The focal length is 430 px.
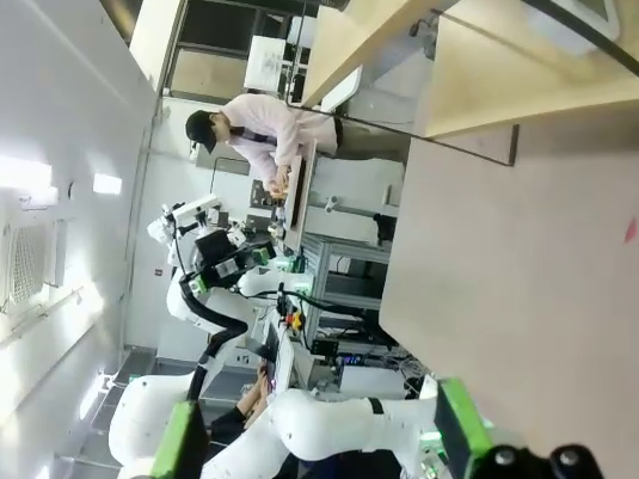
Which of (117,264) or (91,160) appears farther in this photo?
(117,264)

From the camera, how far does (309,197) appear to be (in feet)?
7.276

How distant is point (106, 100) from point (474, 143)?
3.831m

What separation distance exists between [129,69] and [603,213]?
15.226 ft

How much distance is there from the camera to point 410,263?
94.1 centimetres

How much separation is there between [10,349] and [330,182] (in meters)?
3.251

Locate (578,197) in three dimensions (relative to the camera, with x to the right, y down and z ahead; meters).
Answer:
(0.329, -0.057, 0.477)

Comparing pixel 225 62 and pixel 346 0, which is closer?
pixel 346 0

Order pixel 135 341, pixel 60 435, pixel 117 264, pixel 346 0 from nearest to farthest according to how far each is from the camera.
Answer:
pixel 346 0 → pixel 60 435 → pixel 117 264 → pixel 135 341

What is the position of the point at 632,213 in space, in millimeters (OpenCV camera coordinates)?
(347, -35, 389)

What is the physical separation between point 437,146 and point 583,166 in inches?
16.82

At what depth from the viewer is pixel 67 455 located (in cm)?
319.9

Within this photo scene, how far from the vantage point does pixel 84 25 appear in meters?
2.636

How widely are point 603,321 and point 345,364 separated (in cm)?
201.9

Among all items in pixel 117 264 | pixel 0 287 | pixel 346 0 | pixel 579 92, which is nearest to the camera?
pixel 579 92

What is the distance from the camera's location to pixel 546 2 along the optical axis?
166mm

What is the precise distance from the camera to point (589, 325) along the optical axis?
428mm

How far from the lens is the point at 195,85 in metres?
5.346

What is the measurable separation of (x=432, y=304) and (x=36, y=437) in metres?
3.504

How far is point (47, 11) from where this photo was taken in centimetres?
201.3

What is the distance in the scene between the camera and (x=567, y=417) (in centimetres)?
42.5

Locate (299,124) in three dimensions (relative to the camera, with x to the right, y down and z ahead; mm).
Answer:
(-100, -581, 2126)

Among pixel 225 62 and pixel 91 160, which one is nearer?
pixel 91 160
